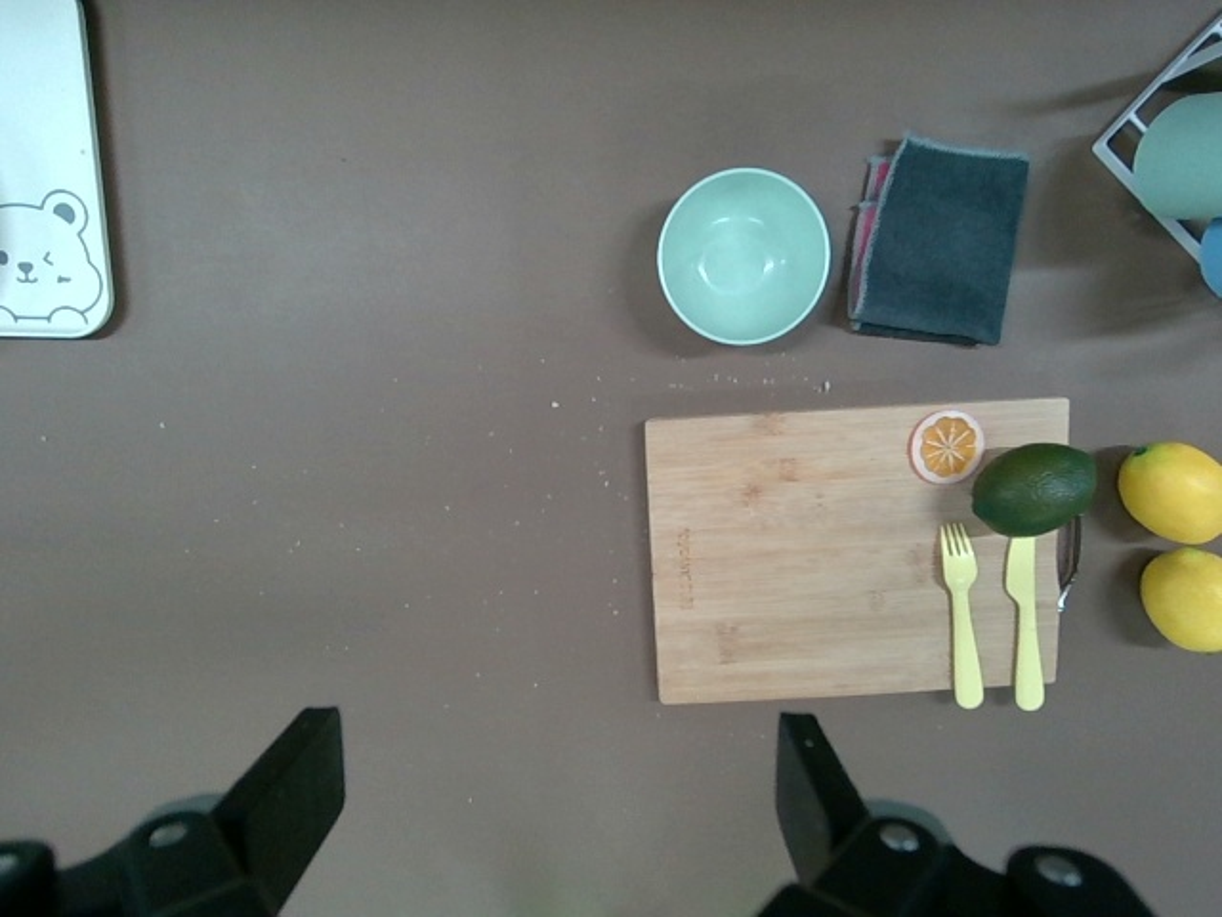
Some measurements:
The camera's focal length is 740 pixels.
the green bowl width (real) (m): 0.120
the cutting board at (795, 520) distance to camera (m): 0.584
distance the cutting board at (795, 520) to the green bowl at (745, 249) (m): 0.212
